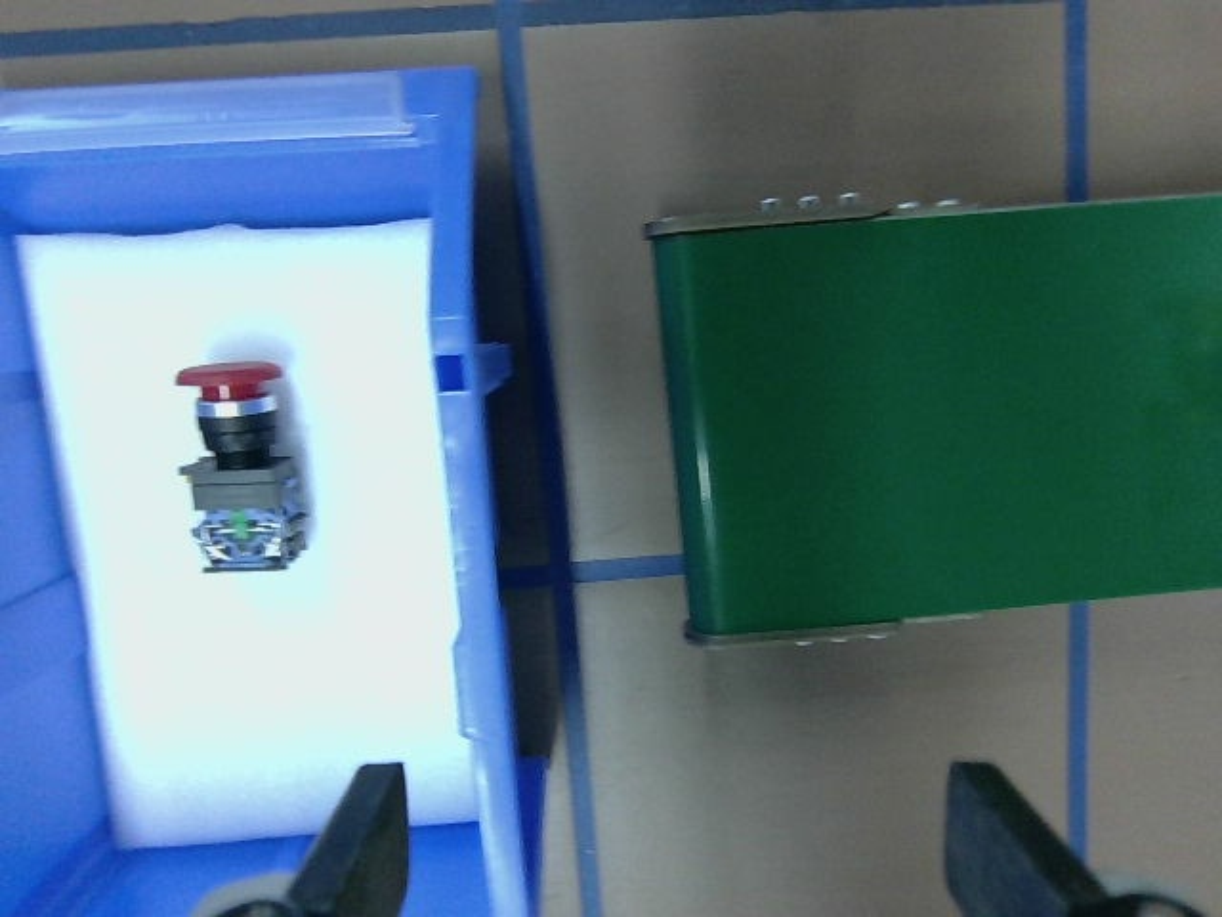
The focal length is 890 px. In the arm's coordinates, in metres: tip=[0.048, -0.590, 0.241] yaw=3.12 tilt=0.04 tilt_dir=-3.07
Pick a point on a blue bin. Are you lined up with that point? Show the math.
Blue bin: pixel (350, 148)
Going straight down, the gripper lands at: (625, 530)
Error right in the image ~ -0.097 m
Error up in the image ~ 0.152 m
Image right, in the arm's axes = (cos(yaw), sin(yaw)) = (cos(3.12), sin(3.12)) = (-1.000, 0.022)
Image up, in the arm's axes = (-sin(yaw), cos(yaw)) = (-0.022, -1.000)
Move = error right * image right + error up * image up = -0.097 * (-1.000, 0.022) + 0.152 * (-0.022, -1.000) = (0.094, -0.154) m
Target = tip + move = (0.048, -0.590) + (0.094, -0.154) = (0.142, -0.744) m
Length of the move = sqrt(0.094**2 + (-0.154)**2) = 0.180 m
Lined up (within 0.02 m)? 0.180 >= 0.02, so no
